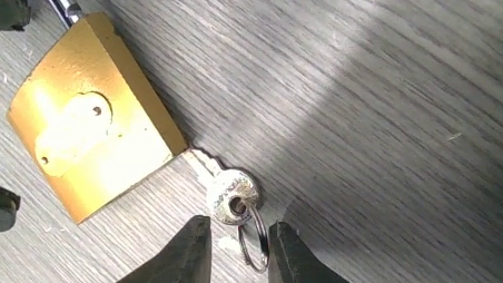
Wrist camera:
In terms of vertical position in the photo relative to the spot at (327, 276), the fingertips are further up.
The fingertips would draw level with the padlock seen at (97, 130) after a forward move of 2.6 cm.
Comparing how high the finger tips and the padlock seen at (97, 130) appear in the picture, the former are lower.
